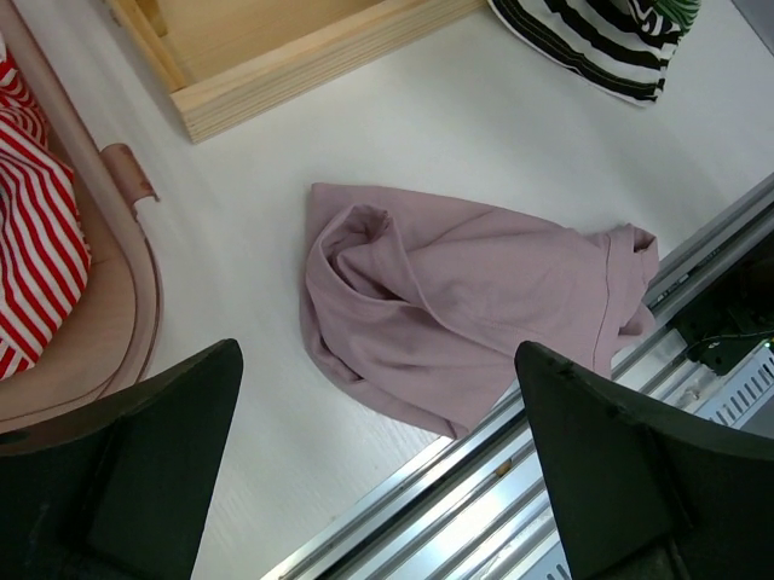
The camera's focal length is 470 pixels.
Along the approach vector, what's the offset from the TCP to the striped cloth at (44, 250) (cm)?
12.4
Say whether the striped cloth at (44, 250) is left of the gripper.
yes
